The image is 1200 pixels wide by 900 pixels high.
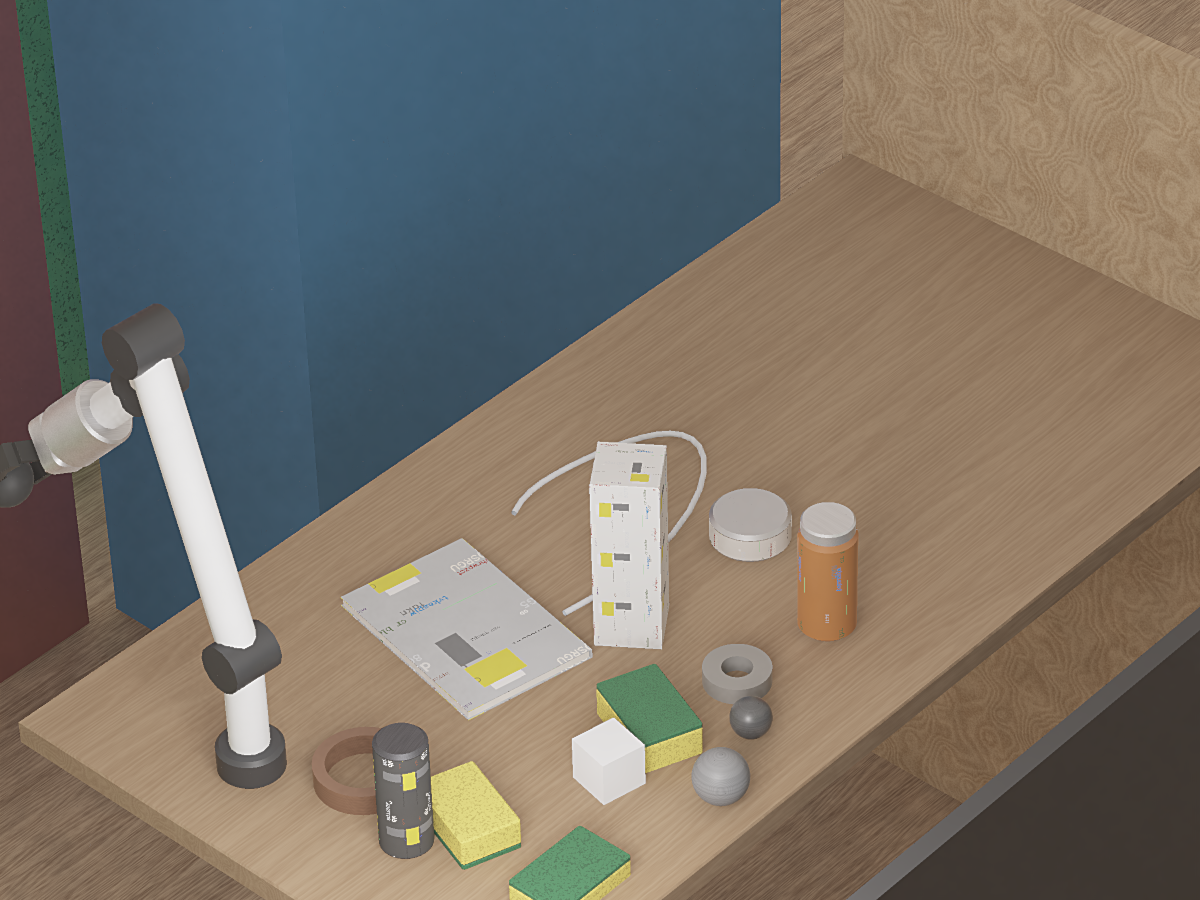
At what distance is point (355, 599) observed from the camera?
4.693m

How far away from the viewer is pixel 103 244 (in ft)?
18.631

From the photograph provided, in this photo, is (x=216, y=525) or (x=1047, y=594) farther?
(x=1047, y=594)

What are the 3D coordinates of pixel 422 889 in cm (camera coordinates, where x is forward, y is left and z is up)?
(437.5, 16.8, -41.5)

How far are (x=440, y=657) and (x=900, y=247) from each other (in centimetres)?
85.6

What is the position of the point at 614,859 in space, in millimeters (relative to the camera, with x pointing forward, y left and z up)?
(4363, -14, -386)

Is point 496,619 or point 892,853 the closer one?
point 496,619

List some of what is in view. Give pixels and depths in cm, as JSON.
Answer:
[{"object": "can", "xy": [750, 525], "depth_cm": 473.5}]

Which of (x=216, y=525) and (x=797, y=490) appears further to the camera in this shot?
(x=797, y=490)

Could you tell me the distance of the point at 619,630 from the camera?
4.630 m

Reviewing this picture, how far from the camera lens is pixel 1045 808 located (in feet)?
13.898

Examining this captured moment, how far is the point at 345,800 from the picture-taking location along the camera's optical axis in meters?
4.449

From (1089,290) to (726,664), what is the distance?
0.753 meters

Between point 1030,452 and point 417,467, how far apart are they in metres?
0.646

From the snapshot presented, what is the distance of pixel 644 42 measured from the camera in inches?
226.40

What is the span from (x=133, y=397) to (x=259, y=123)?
3.059ft

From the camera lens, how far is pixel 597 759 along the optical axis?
4439mm

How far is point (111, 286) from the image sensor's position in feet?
18.743
